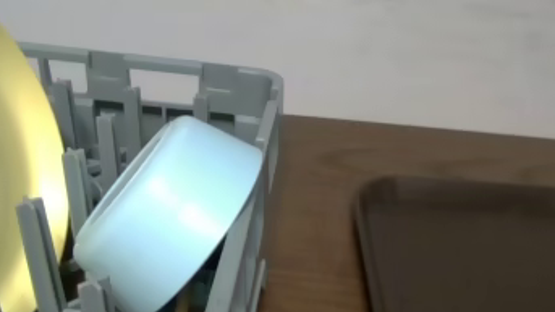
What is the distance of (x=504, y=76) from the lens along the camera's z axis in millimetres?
583

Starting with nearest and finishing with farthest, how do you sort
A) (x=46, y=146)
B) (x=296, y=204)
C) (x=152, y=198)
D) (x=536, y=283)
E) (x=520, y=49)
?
(x=152, y=198), (x=46, y=146), (x=536, y=283), (x=296, y=204), (x=520, y=49)

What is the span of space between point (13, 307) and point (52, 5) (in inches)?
15.28

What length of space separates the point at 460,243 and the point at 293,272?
140mm

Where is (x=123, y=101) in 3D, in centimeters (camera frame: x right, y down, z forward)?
(-12.9, -4.5, 45.8)

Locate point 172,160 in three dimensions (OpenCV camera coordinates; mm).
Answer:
(-50, 3, 256)

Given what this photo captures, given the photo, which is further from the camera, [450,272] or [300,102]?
[300,102]

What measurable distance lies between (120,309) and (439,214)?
0.934 feet

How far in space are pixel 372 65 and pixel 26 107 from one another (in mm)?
369

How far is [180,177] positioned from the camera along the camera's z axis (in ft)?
0.828

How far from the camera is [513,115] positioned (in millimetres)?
601

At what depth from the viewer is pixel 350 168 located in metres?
0.514

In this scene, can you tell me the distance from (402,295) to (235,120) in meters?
0.205

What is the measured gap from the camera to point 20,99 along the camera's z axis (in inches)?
13.04

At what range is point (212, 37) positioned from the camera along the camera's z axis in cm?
58.5

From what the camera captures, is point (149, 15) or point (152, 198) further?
point (149, 15)

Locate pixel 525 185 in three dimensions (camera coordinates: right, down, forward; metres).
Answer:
(0.230, 0.027, 0.472)

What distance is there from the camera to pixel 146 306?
0.825 feet

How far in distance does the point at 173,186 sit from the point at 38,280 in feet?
0.335

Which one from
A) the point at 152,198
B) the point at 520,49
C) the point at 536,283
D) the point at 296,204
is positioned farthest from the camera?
the point at 520,49

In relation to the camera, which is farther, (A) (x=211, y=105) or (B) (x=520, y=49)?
(B) (x=520, y=49)

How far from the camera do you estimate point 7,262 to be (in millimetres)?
301

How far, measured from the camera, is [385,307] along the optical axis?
34.0cm
